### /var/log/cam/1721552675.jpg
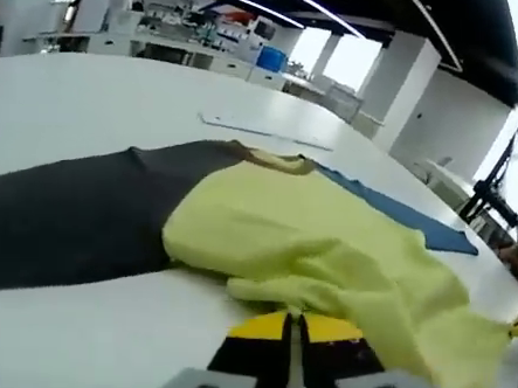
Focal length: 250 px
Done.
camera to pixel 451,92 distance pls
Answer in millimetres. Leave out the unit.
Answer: 3579
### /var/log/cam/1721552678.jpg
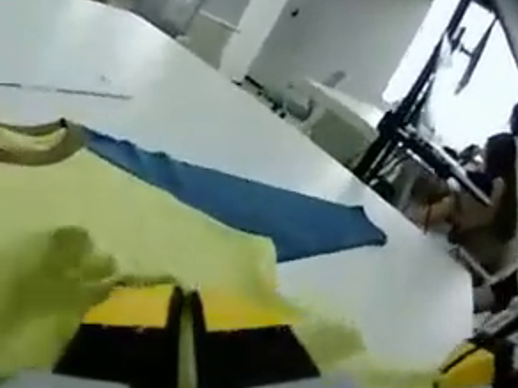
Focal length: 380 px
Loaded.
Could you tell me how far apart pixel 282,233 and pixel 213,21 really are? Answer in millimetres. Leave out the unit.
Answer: 3693
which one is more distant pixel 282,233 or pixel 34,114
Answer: pixel 282,233
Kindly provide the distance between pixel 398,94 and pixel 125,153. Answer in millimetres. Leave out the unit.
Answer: 4801
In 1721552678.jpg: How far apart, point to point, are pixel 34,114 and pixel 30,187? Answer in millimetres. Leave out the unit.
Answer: 122
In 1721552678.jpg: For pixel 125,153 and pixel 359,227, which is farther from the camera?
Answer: pixel 359,227
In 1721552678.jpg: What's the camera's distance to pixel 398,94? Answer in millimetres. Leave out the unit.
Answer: 4548
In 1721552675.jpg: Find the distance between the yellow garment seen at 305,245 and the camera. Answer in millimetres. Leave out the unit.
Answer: 159
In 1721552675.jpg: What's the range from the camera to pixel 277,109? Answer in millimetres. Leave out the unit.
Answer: 680
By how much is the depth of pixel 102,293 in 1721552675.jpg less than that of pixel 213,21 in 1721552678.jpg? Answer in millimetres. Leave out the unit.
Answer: 3462
